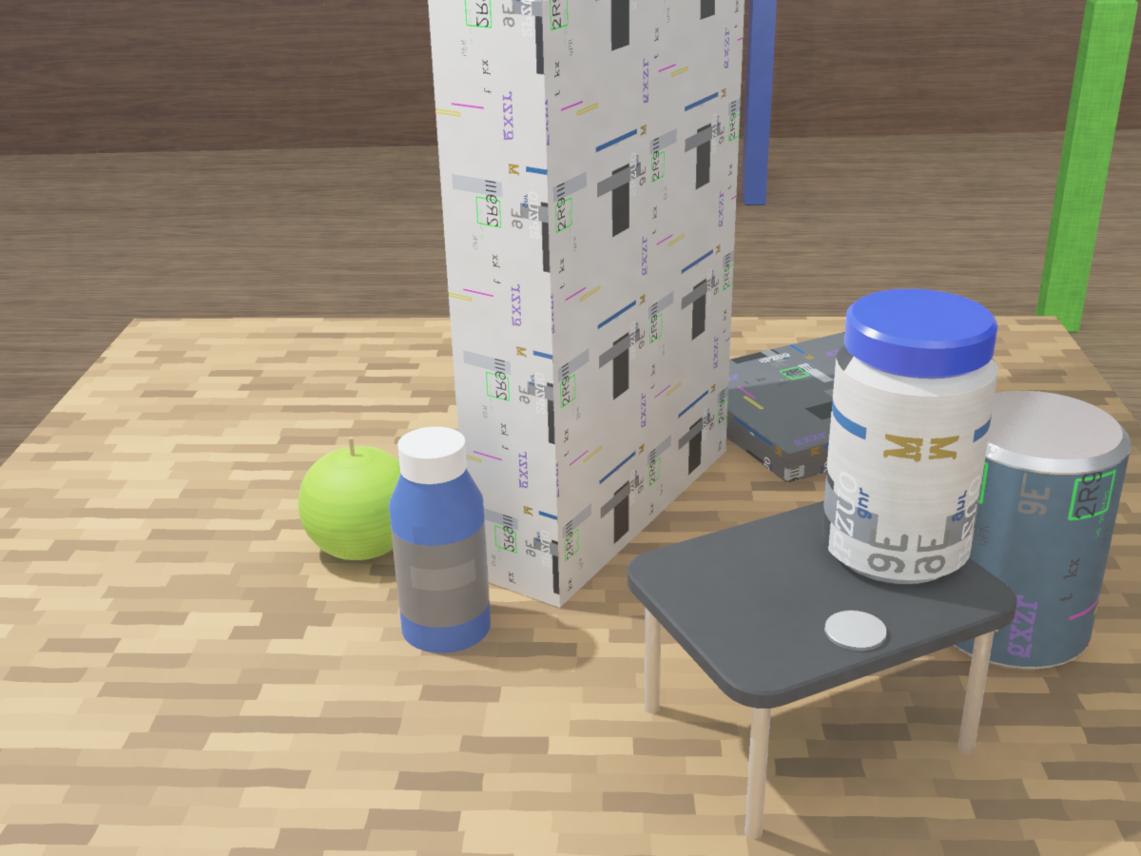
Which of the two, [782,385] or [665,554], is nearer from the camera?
[665,554]

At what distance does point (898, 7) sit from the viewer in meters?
3.599

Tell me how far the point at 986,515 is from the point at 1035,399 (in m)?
0.066

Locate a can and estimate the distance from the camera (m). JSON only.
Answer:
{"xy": [1048, 521], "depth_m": 0.536}

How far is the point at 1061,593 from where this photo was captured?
55.4cm

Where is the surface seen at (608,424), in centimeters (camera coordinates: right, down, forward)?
(1.9, -0.2, 62.5)

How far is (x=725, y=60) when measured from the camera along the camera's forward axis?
0.642 m

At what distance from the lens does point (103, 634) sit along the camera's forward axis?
0.616m

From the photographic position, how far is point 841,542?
508 mm

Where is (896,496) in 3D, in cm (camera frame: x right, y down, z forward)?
(12.5, 2.6, 48.3)

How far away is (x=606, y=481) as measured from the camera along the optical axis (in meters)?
0.638

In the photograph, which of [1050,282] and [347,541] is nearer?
[347,541]

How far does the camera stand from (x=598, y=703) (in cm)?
56.3

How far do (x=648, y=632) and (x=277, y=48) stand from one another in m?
3.430

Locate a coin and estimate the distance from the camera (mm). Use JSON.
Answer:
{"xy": [856, 631], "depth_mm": 477}

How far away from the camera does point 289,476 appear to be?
2.467 ft

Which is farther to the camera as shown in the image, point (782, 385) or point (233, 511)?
point (782, 385)

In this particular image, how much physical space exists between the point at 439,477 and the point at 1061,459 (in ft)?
0.871

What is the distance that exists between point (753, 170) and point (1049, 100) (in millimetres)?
1162
